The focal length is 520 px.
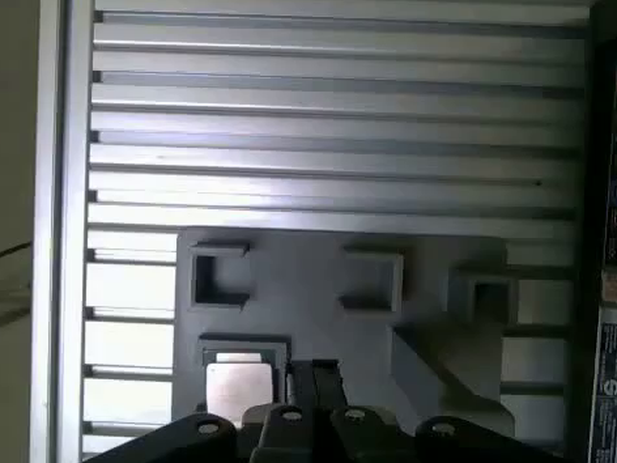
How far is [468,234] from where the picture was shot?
0.351m

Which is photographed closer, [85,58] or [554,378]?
[85,58]

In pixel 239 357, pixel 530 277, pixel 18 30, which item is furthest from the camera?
pixel 18 30

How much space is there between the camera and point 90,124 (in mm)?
337

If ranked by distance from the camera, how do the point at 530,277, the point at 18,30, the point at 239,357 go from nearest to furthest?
the point at 239,357 < the point at 530,277 < the point at 18,30

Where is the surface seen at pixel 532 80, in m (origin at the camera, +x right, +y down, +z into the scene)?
(0.147, -0.100, 0.348)

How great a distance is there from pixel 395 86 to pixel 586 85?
0.121 meters

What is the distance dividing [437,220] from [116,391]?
0.245m

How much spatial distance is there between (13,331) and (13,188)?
32.6cm

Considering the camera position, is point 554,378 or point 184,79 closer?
point 184,79

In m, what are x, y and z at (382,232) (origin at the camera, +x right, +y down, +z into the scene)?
(0.048, 0.000, 0.347)

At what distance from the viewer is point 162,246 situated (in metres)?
0.341

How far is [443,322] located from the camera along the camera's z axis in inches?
13.70

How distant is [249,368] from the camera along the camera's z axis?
326 millimetres

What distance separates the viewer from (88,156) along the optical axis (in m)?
0.337

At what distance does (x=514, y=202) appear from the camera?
352mm

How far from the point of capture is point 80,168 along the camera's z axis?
334mm

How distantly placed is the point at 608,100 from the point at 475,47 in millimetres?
87

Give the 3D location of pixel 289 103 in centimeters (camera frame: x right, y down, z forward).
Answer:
(-1.3, -8.4, 34.1)

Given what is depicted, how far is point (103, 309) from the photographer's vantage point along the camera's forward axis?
13.58 inches

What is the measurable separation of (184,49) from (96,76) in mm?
63

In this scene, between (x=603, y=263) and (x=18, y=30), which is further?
(x=18, y=30)

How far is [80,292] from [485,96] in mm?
300
